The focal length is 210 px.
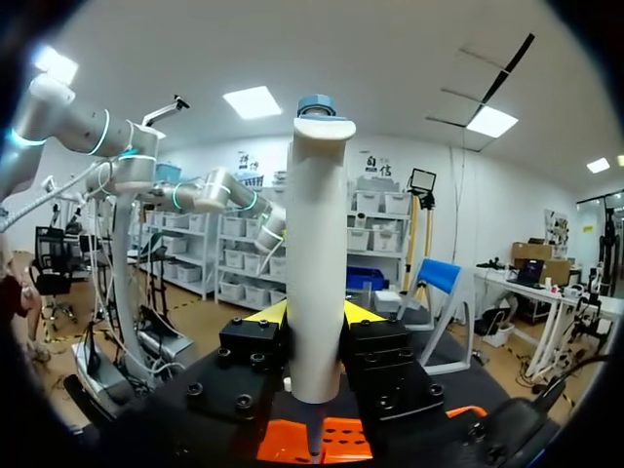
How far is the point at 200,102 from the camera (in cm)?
204.1

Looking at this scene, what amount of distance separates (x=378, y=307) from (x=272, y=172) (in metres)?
2.646

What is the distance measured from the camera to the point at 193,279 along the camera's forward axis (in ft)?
9.162

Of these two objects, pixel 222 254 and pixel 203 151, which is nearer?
pixel 222 254

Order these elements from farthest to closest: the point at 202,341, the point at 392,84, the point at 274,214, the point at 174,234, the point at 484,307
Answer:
1. the point at 174,234
2. the point at 484,307
3. the point at 392,84
4. the point at 202,341
5. the point at 274,214

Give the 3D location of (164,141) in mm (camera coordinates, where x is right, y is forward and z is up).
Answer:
(-3109, 3095, 1753)

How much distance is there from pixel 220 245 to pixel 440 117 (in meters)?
3.515

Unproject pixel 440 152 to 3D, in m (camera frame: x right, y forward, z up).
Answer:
(1.863, 2.539, 1.124)

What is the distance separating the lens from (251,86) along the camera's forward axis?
6.005ft

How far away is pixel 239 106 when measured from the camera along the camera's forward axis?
7.172 ft

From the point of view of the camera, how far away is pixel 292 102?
7.175ft

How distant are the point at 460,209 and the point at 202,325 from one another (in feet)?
11.861

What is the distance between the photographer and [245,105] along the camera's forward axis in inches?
85.77

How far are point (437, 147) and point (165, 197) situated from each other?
3.278 metres

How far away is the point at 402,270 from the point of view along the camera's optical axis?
246.3 cm

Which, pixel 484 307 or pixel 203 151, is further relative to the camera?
pixel 203 151

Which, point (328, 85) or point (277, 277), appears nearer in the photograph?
point (328, 85)

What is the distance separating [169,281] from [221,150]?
2.477 m

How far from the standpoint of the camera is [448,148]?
2.513 metres

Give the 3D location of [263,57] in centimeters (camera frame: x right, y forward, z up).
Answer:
(-48.4, 137.2, 157.6)

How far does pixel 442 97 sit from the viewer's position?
1.560 m

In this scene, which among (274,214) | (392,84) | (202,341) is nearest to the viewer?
(274,214)

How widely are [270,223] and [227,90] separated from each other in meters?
2.152
